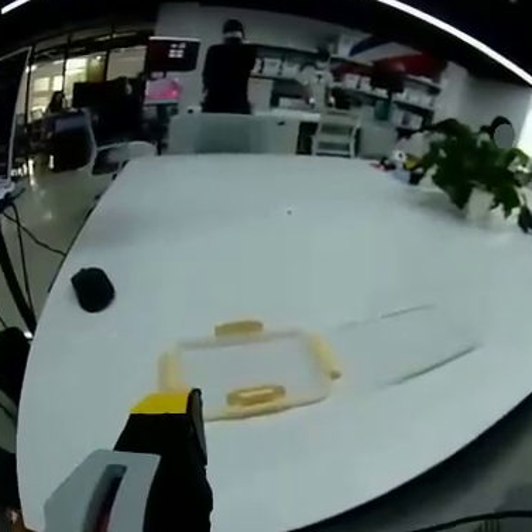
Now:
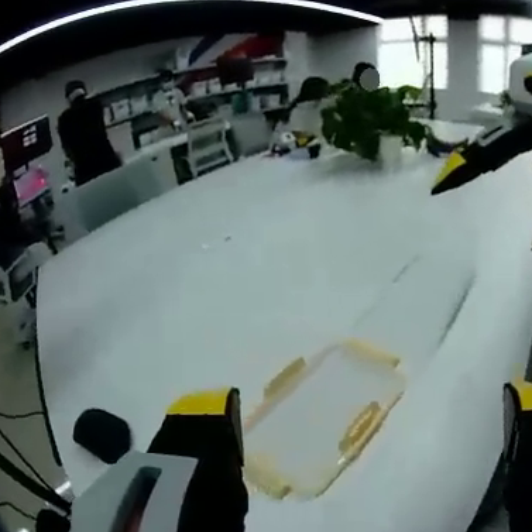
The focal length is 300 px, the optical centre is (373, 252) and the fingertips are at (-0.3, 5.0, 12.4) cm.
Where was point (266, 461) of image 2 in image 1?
[181, 376]
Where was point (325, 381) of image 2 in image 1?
[270, 352]
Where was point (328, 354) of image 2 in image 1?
[288, 336]
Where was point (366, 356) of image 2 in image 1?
[315, 356]
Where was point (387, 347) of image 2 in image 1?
[339, 361]
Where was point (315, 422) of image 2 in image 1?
[235, 375]
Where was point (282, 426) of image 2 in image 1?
[211, 362]
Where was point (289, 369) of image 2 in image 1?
[244, 324]
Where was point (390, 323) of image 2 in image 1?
[359, 344]
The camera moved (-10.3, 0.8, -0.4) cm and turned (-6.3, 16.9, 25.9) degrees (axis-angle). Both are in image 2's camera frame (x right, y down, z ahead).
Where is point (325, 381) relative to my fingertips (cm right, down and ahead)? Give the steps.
Match in image 1: (270, 352)
Lens distortion: large, but it mostly cancels out here
Without the rotation = (270, 352) rotated by (6.3, -16.9, -25.9) degrees = (223, 386)
Disparity in x = 223 - 325 = -102 px
Pixels from centre = 223 - 373 = -150 px
Depth = (focal length × move right - pixels from centre × move ahead) / disparity = (300 × (-10.3) - (-150) × (-0.4)) / (-102) = (-3090 - 60) / (-102) = -3150 / (-102) = 30.9 cm
Right of the camera ≈ -5.3 cm
Down from the camera ≈ 14.4 cm
From the fingertips = (right, down, depth) - fingertips = (-5.3, 14.4, 30.9) - (-0.3, 5.0, 12.4) = (-5.0, 9.4, 18.5) cm
Would the fingertips close on that exact spot? no
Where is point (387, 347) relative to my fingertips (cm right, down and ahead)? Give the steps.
Match in image 1: (339, 361)
Lens distortion: small
Without the rotation = (339, 361) rotated by (6.3, -16.9, -25.9) degrees = (296, 354)
Disparity in x = 296 - 387 = -91 px
Pixels from centre = 296 - 373 = -77 px
Depth = (focal length × move right - pixels from centre × move ahead) / disparity = (300 × (-10.3) - (-77) × (-0.4)) / (-91) = (-3090 - 30.8) / (-91) = -3120.8 / (-91) = 34.3 cm
Right of the camera ≈ 1.7 cm
Down from the camera ≈ 11.4 cm
From the fingertips = (right, down, depth) - fingertips = (1.7, 11.4, 34.3) - (-0.3, 5.0, 12.4) = (2.0, 6.4, 21.9) cm
Would the fingertips close on that exact spot? no
